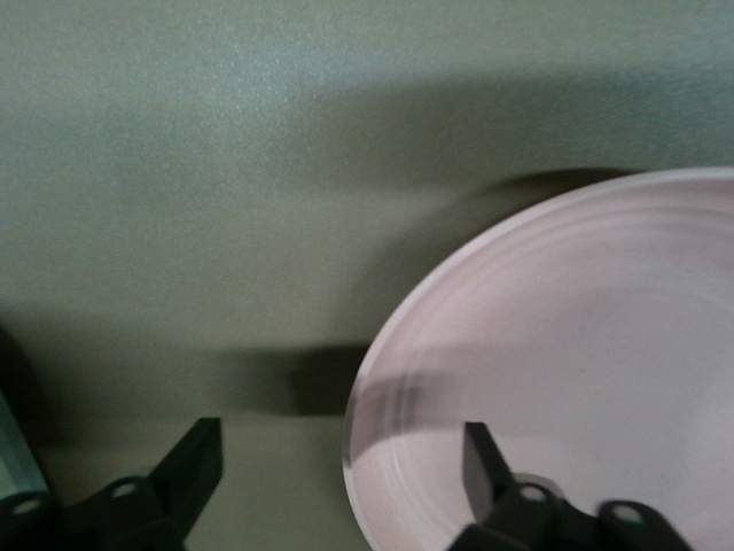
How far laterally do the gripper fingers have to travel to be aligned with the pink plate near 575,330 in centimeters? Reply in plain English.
Best guess: 8.3 cm to the right.
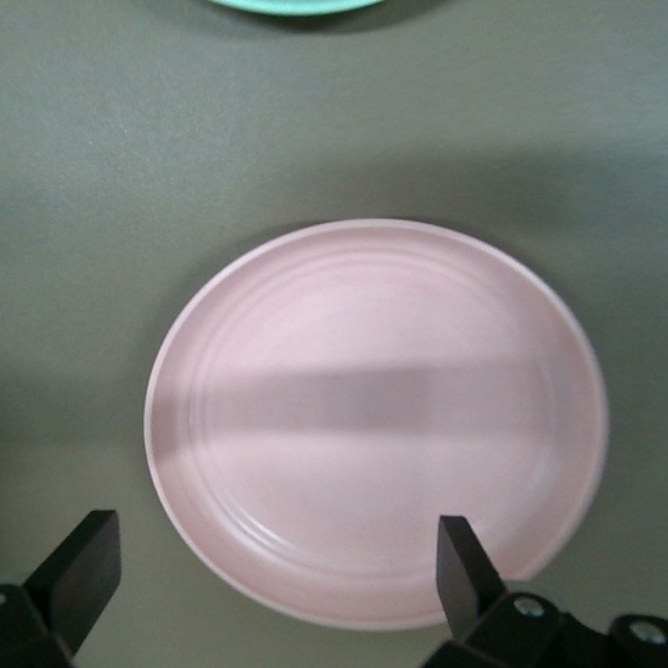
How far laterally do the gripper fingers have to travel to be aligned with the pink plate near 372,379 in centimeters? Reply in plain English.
Best guess: 3.7 cm to the right.
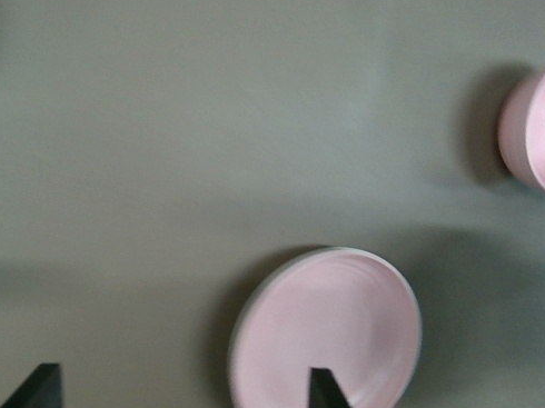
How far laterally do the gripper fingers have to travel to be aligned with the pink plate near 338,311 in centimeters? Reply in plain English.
Best guess: 12.9 cm to the right.
